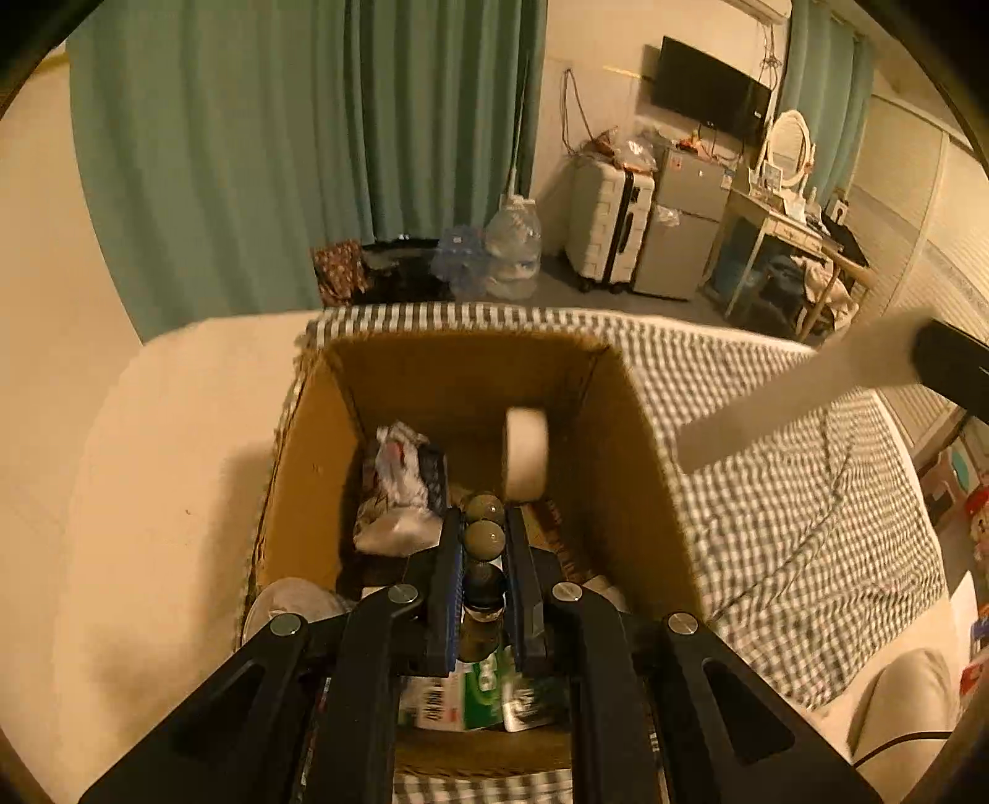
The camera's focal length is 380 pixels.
the white tape roll near 526,433 est. width: 35 mm
the white tape roll near 526,433 measured length: 75 mm
viewer distance to the cardboard box near 451,386: 301 mm
